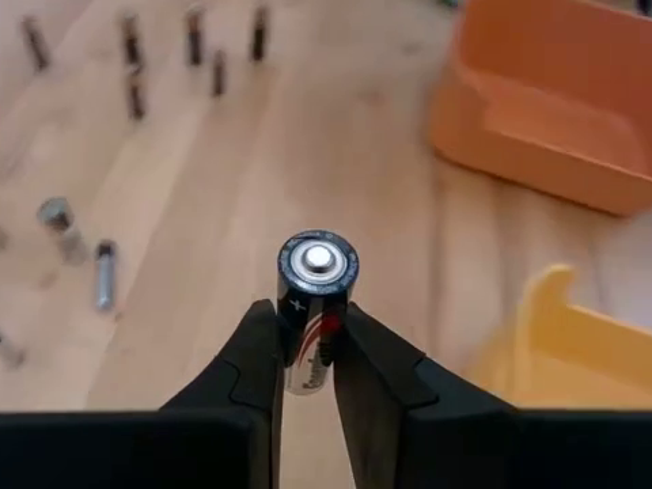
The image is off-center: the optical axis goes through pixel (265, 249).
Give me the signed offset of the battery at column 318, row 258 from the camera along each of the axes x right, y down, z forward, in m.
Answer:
[0.010, 0.002, 0.081]
